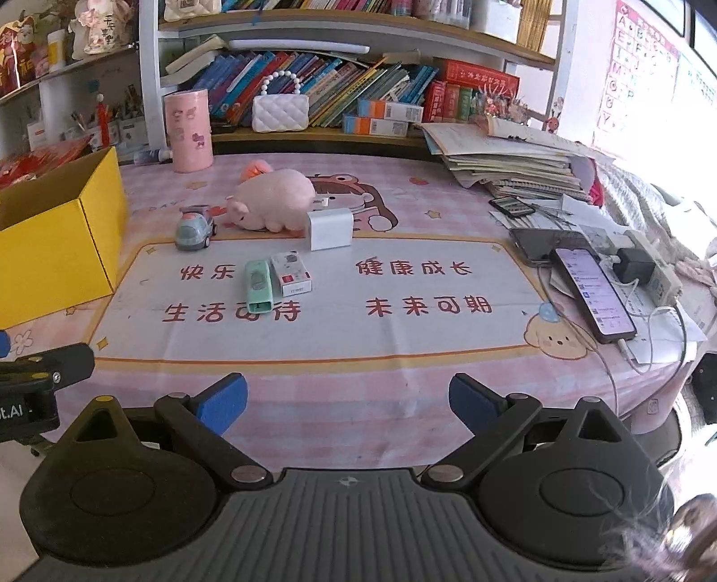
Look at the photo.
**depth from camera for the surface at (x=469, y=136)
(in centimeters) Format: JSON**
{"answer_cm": 55.4}

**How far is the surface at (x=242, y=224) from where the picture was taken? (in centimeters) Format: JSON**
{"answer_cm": 39.9}

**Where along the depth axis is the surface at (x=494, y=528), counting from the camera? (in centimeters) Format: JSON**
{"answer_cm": 4.1}

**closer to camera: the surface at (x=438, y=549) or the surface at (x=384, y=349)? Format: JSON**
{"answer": "surface at (x=438, y=549)"}

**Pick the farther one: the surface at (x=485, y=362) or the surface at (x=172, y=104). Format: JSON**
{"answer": "surface at (x=172, y=104)"}

